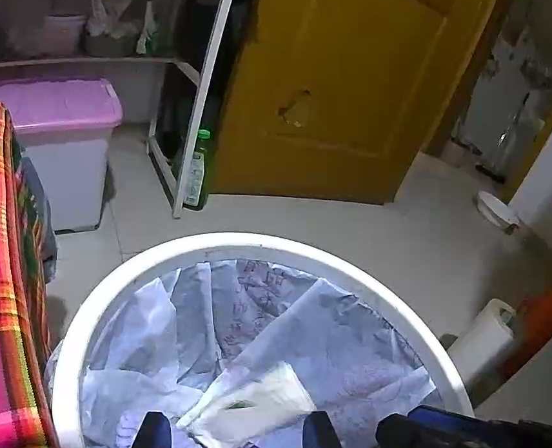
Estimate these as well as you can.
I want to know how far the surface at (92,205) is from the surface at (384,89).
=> around 38.6in
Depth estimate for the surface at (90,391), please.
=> around 6.2in
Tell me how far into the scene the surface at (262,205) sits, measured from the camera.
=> around 50.8in
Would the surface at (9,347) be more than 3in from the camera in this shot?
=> yes
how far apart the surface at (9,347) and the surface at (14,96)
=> around 36.5in
